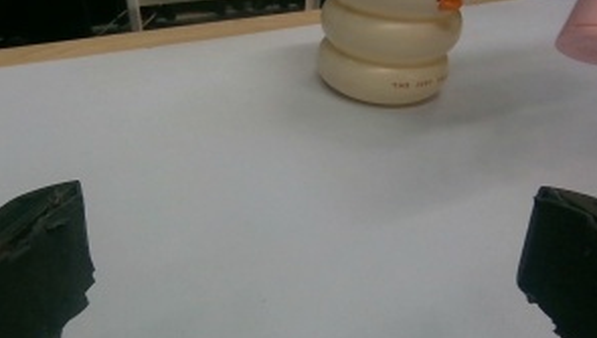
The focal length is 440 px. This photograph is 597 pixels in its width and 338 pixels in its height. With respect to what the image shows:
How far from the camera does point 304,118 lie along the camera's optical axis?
1.047ft

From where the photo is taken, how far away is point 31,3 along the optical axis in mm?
1517

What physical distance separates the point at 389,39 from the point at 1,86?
0.967 feet

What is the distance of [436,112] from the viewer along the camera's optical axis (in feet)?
1.11

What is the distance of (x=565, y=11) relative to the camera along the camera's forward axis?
1.802ft

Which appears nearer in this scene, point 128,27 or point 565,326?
point 565,326

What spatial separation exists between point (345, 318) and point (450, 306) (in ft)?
0.16

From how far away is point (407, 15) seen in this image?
0.30 metres

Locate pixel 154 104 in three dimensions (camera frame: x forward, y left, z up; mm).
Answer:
(321, 107, 48)

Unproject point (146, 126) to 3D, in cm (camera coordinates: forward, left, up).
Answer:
(29.6, 10.4, 2.9)

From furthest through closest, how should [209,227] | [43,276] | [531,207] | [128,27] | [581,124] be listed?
[128,27] > [581,124] > [531,207] > [209,227] > [43,276]

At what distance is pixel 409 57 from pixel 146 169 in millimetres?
192

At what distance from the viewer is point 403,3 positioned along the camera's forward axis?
11.41 inches

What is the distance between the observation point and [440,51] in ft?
1.05

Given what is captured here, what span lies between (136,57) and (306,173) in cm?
21.3

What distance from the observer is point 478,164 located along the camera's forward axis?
28.9 centimetres

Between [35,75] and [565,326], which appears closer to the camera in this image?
[565,326]
